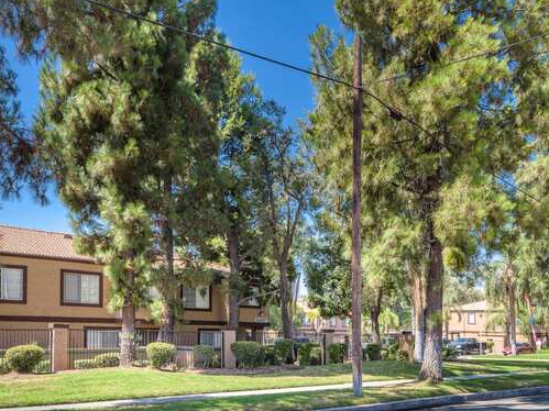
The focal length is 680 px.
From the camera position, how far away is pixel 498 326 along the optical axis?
74.9 m

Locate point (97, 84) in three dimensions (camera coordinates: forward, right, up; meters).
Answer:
(24.03, -6.26, 4.29)

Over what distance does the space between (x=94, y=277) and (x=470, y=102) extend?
75.3 ft

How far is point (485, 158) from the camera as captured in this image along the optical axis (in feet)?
61.7

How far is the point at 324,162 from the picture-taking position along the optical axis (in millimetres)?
20714

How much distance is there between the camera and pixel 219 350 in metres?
27.1

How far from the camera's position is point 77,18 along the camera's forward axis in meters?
12.3

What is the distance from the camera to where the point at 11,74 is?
12489 millimetres

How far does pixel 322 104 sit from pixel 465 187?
5094mm

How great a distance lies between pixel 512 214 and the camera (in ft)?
61.8

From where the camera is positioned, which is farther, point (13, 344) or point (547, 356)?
point (547, 356)

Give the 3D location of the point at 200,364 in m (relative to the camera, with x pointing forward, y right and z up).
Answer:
(25.63, -2.77, -5.98)

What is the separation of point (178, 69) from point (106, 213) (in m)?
6.11

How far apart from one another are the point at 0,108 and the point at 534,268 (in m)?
22.7

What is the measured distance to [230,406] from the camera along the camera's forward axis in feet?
47.8

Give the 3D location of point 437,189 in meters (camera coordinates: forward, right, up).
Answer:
(19.29, 4.63, 0.45)

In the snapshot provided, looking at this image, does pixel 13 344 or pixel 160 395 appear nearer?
pixel 160 395

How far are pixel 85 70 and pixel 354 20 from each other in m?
10.3

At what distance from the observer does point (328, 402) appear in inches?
605

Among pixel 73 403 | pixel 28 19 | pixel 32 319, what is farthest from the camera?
pixel 32 319

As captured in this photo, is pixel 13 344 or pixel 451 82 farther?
pixel 13 344

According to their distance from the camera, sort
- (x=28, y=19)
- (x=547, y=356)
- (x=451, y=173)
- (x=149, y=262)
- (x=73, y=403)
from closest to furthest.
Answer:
(x=28, y=19), (x=73, y=403), (x=451, y=173), (x=149, y=262), (x=547, y=356)

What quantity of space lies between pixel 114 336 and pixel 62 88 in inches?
543
